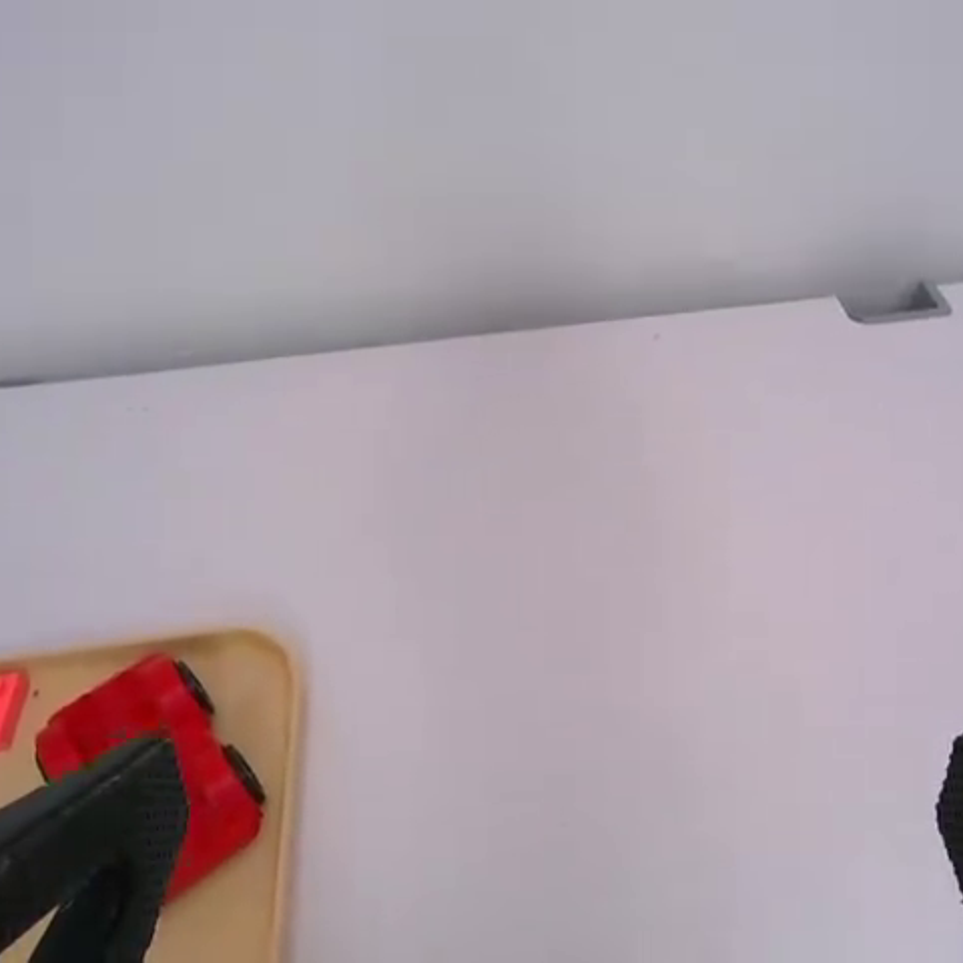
Would the gripper have to move left or right to meet the red car at [153, 697]?
Left.
Which way and how far, horizontally and vertically, to line the fingers up with the tan tray at [229, 921]?
Left: 12 cm / down: 20 cm.
How far ahead of your fingertips is the tan tray at [229, 921], counting only the way the gripper faces?
12 cm.
Along the direction of approach, how far does the red car at [153, 697] lie ahead of the tips?
17 cm.
